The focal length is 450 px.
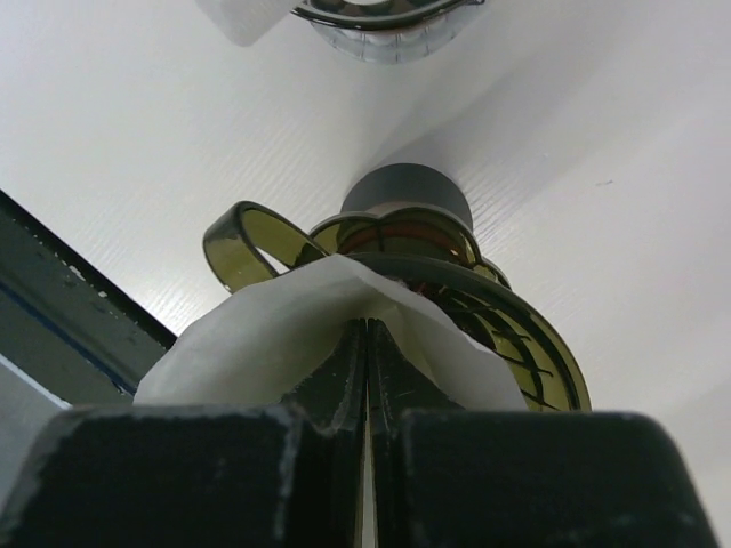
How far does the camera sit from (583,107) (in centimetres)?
27.0

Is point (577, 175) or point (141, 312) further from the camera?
point (141, 312)

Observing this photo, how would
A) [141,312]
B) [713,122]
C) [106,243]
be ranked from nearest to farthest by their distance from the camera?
1. [713,122]
2. [106,243]
3. [141,312]

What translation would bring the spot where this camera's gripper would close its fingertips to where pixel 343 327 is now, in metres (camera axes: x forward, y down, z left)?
(-0.021, -0.003, 0.007)

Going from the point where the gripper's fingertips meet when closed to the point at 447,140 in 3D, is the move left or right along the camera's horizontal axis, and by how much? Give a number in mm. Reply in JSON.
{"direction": "right", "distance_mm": 50}

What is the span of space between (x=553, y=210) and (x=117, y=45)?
0.302 m

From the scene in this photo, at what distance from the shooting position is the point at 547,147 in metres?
0.280

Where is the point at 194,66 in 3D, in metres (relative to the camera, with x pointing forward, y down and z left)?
(0.283, -0.135, 0.112)

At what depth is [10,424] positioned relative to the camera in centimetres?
41.5

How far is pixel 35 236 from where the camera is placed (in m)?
0.338

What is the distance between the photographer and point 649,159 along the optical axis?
277 millimetres

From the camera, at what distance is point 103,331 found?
0.365 metres

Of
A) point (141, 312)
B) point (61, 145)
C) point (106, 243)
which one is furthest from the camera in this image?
point (141, 312)

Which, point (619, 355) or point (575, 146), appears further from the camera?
point (619, 355)

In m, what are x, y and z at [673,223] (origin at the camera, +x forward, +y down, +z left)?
(0.290, -0.036, -0.198)

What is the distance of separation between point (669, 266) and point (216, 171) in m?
0.317

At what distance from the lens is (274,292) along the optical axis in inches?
4.25

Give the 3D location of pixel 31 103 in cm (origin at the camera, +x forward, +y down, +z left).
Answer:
(30.2, -11.9, 23.2)

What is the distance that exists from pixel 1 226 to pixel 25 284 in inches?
1.90

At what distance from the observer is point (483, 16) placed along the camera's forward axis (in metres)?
0.257

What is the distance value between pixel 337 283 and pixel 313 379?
0.086ft

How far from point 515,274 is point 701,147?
0.135 m

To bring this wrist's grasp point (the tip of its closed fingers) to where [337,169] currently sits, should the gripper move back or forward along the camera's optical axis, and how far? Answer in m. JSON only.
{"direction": "forward", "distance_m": 0.149}

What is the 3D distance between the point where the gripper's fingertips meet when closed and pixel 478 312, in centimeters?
3.9

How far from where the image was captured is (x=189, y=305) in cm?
34.9

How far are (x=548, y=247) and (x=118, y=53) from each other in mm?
310

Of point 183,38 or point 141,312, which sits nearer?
point 183,38
